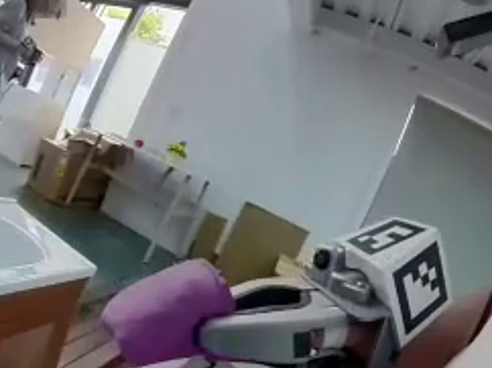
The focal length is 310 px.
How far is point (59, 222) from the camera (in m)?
2.357
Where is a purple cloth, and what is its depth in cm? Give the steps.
Position in the image: (155, 316)
Edges: (116, 341), (228, 290)
Apparent span = sqrt((228 - 116)**2 + (341 - 290)**2) = 123 px
Actual span ~ 8.7 cm
Distance from the camera = focal length * actual span / apparent span = 310 * 8.7 / 123 = 21.9 cm
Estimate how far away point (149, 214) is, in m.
3.007
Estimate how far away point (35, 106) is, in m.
3.171
